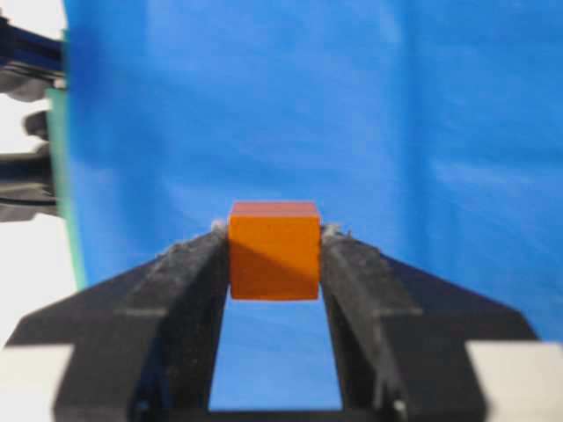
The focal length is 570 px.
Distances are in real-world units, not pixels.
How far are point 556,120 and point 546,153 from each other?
0.02 metres

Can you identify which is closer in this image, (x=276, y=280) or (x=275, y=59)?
(x=276, y=280)

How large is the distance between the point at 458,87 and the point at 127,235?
0.24 metres

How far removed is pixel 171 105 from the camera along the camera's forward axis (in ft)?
1.27

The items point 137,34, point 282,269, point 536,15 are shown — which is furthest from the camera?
point 137,34

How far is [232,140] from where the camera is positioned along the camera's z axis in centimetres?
38.5

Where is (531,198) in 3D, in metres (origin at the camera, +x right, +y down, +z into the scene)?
(0.159, -0.013, 0.358)

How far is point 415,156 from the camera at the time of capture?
366 mm

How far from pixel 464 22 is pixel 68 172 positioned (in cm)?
27.5

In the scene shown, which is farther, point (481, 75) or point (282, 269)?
point (481, 75)

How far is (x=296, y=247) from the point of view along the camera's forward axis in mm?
154

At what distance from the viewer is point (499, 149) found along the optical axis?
0.36 m

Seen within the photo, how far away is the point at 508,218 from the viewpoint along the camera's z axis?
0.36 metres

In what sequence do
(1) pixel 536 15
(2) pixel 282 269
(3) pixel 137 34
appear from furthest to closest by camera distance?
(3) pixel 137 34, (1) pixel 536 15, (2) pixel 282 269

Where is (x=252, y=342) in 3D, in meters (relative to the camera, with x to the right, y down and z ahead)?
(-0.018, 0.086, 0.398)

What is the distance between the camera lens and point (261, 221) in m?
0.15

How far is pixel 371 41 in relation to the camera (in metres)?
0.36

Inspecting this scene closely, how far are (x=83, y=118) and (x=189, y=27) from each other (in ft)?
0.30

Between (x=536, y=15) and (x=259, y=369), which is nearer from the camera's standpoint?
(x=536, y=15)

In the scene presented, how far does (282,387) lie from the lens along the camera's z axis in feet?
1.31

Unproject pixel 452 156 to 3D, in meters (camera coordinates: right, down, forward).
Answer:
(0.111, -0.039, 0.362)

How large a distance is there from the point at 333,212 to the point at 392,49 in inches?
4.34

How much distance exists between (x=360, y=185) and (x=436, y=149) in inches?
2.10
